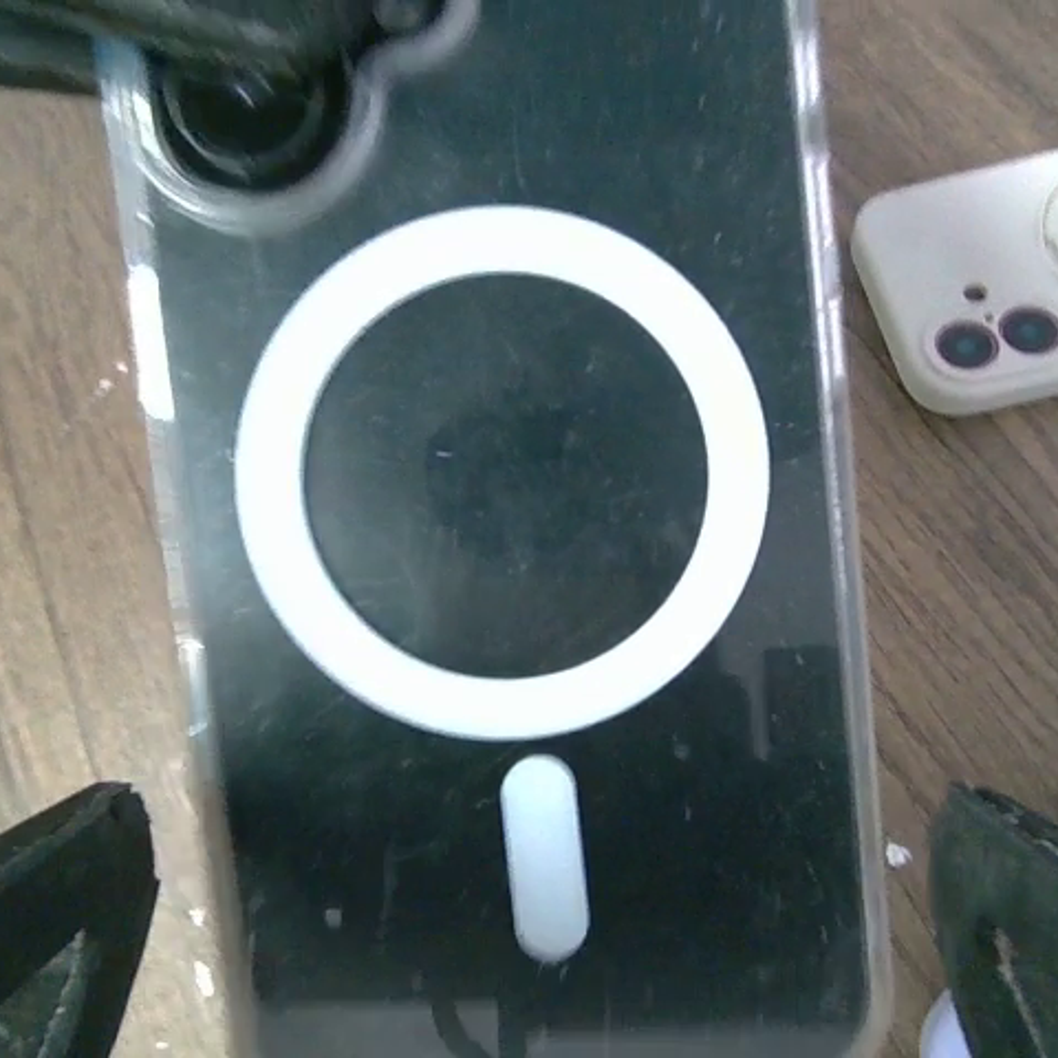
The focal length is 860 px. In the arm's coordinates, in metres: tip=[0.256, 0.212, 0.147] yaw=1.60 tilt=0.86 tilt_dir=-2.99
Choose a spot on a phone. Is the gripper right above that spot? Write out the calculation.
Phone: at (1054, 274)
Spot straight below the gripper: (543, 839)
Gap right in the picture: about 0.132 m
Gap up in the picture: about 0.157 m
Picture right, in the arm's axes = (cos(yaw), sin(yaw)) = (cos(1.60), sin(1.60)) = (-0.029, 1.000)
Picture up, in the arm's axes = (-sin(yaw), cos(yaw)) = (-1.000, -0.029)
Move = gap right * picture right + gap up * picture up = 0.132 * (-0.029, 1.000) + 0.157 * (-1.000, -0.029) = (-0.161, 0.127) m
New position = tip + move = (0.256, 0.212) + (-0.161, 0.127) = (0.095, 0.339) m
Distance to move = sqrt((-0.161)^2 + 0.127^2) = 0.205 m
Lined up (within 0.02 m)? 0.205 >= 0.02, so no
